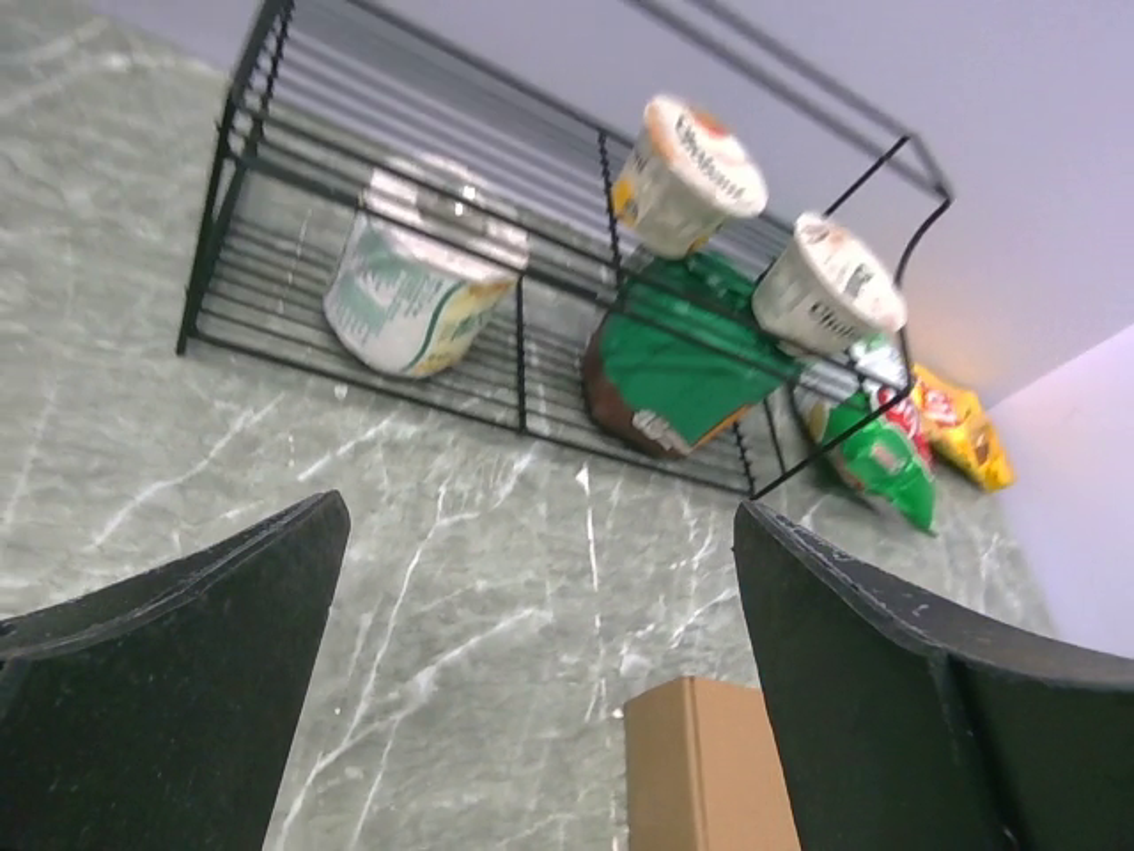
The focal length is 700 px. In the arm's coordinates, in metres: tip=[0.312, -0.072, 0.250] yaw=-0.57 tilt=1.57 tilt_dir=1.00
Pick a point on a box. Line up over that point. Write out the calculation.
Box: pixel (706, 789)
Where the gripper would land: (277, 759)
Offset right in the picture ≈ 0.196 m
Offset up in the picture ≈ 0.000 m
Picture right, in the arm's axes = (cos(yaw), sin(yaw)) = (cos(-0.57), sin(-0.57)) = (0.842, -0.540)
Picture up, in the arm's axes = (-sin(yaw), cos(yaw)) = (0.540, 0.842)
Move = offset right × picture right + offset up × picture up = 0.196 × (0.842, -0.540) + 0.000 × (0.540, 0.842) = (0.165, -0.106) m
Target = tip + move = (0.312, -0.072) + (0.165, -0.106) = (0.477, -0.178) m
Distance to move = √(0.165² + (-0.106)²) = 0.196 m
Lined up already (within 0.02 m)? 0.196 ≥ 0.02, so no
